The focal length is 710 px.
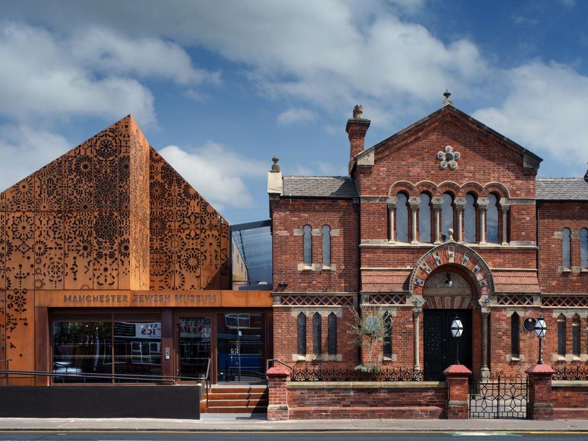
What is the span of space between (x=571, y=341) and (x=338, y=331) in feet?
27.1

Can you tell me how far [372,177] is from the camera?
2509 cm

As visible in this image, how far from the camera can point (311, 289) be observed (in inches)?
983

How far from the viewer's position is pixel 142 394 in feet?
66.4

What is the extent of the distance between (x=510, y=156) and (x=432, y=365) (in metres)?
7.95

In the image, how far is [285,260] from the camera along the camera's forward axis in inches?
983

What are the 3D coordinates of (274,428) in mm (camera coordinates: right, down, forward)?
(-507, 5364, 18367)

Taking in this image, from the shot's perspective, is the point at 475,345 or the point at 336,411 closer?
the point at 336,411

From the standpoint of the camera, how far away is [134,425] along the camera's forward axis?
18.9 metres

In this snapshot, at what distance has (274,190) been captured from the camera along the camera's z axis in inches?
990

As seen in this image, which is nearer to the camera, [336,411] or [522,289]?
[336,411]

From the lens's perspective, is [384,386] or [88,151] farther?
[88,151]

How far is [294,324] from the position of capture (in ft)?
81.1

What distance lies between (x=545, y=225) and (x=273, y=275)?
391 inches

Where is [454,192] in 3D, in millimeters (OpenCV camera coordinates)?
(5696, -976, 25151)

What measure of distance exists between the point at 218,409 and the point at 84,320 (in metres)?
6.58

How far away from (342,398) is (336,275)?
5.98m

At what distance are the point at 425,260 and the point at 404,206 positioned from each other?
2.13 m

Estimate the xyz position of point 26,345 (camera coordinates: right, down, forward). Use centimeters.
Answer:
(-923, 431, 2468)

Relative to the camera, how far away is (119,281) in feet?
81.9

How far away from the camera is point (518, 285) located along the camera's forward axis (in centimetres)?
2464
